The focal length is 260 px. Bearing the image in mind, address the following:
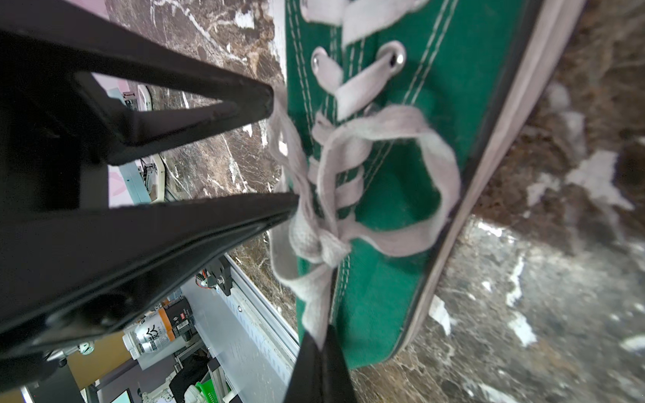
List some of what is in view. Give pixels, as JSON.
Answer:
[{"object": "small knot", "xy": [327, 245]}]

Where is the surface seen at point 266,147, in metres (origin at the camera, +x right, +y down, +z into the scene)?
(-0.045, -0.041, 0.206)

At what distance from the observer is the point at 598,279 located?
0.088 metres

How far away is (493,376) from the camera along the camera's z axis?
0.130m

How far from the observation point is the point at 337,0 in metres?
0.075

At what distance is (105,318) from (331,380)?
0.073 metres

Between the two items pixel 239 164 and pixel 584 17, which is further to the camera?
pixel 239 164

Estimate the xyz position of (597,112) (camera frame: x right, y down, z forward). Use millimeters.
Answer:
(80, -25, 75)

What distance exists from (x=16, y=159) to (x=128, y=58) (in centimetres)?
4.9

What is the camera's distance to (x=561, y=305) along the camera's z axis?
0.323 ft

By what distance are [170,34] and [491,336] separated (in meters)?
0.360

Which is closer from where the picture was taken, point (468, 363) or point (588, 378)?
point (588, 378)

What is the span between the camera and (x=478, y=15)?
0.064 metres

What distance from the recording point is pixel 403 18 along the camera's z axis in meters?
0.073

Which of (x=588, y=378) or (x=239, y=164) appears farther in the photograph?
(x=239, y=164)

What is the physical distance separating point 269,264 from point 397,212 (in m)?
0.208

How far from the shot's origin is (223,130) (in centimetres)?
11.1

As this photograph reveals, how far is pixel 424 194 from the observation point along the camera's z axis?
0.090 metres
